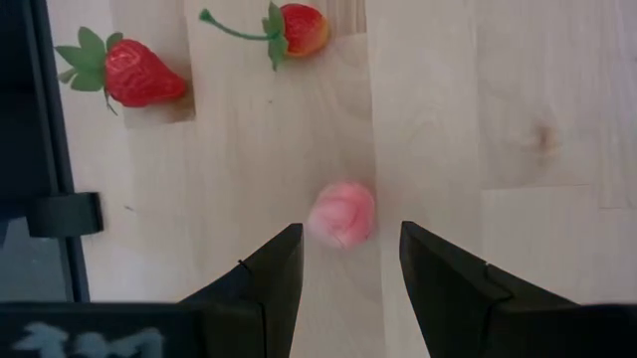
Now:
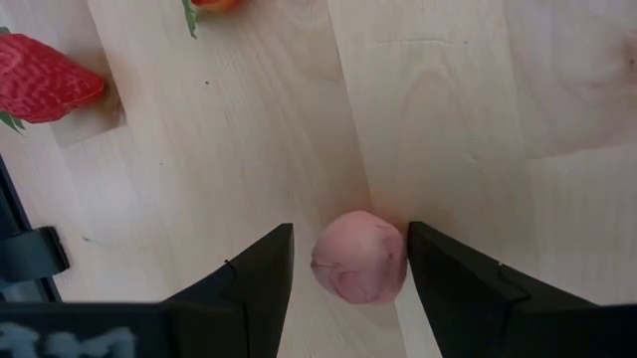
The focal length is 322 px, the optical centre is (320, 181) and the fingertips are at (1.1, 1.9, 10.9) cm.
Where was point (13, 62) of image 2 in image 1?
[133, 61]
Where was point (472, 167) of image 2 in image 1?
[446, 187]
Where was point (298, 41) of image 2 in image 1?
[345, 87]
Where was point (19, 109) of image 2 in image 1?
[124, 94]
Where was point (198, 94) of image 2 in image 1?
[261, 109]
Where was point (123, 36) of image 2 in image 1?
[211, 58]
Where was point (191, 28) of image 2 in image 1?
[275, 64]
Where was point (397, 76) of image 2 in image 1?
[407, 122]
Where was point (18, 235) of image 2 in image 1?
[60, 196]
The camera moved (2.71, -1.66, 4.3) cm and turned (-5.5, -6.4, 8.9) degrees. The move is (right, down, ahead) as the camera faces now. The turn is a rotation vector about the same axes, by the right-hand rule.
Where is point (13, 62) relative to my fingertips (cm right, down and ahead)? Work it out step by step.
Match in image 1: (133, 61)
Lens distortion: small
Corrected for the turn = (133, 61) rotated by (5.5, 6.4, -8.9) degrees = (155, 60)
Shift in x = 155 - 13 = 142 px
Pixels from centre = 155 - 320 = -165 px
Depth = (focal length · move right - pixels from centre · move ahead) / shift = (322 · 2.71 - (-165) · 4.3) / 142 = (872.62 - (-709.5)) / 142 = 1582.12 / 142 = 11.1 cm
Right of the camera = (x - centre x) · depth / focal length = (13 - 320) · 11.1 / 322 = -10.6 cm
Down from the camera = (y - centre y) · depth / focal length = (62 - 181) · 11.1 / 322 = -4.1 cm
From the fingertips = (right, down, depth) - fingertips = (-10.6, -4.1, 11.1) - (1.1, 1.9, 10.9) = (-11.7, -6.0, 0.2) cm
If I closed now, would that point be between the fingertips? no
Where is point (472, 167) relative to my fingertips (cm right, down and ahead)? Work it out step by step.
Match in image 1: (446, 187)
Lens distortion: small
Corrected for the turn = (446, 187) rotated by (5.5, 6.4, -8.9) degrees = (487, 132)
Shift in y = 132 - 167 = -35 px
Pixels from centre = 132 - 181 = -49 px
Depth = (focal length · move down - pixels from centre · move ahead) / shift = (322 · (-1.66) - (-49) · 4.3) / (-35) = (-534.52 - (-210.7)) / (-35) = -323.82 / (-35) = 9.3 cm
Right of the camera = (x - centre x) · depth / focal length = (472 - 320) · 9.3 / 322 = 4.4 cm
Down from the camera = (y - centre y) · depth / focal length = (167 - 181) · 9.3 / 322 = -0.4 cm
From the fingertips = (right, down, depth) - fingertips = (4.4, -0.4, 9.3) - (1.1, 1.9, 10.9) = (3.3, -2.3, -1.6) cm
If I closed now, would that point be between the fingertips? no
